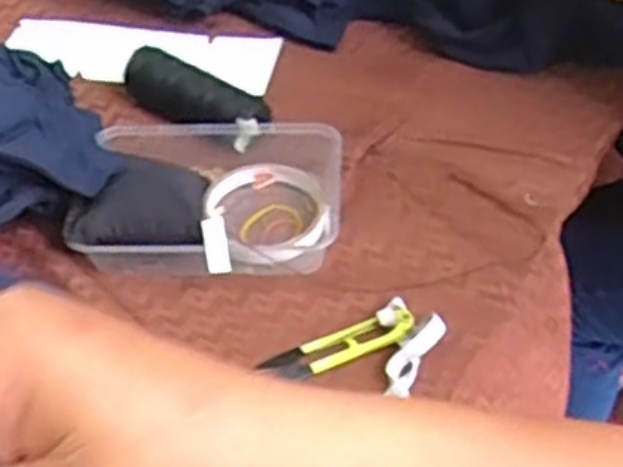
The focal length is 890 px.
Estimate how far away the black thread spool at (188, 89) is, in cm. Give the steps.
Edges: (131, 55), (269, 122)
Real size ~ 11.4 cm
Apparent size = sqrt((269 - 131)**2 + (122 - 55)**2) = 153 px
Depth = focal length * real size / apparent size = 890 * 11.4 / 153 = 66.3 cm
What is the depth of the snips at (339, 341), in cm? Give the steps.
Edges: (275, 375), (410, 309)
Real size ~ 8.9 cm
Apparent size = sqrt((410 - 275)**2 + (375 - 309)**2) = 150 px
Depth = focal length * real size / apparent size = 890 * 8.9 / 150 = 52.8 cm
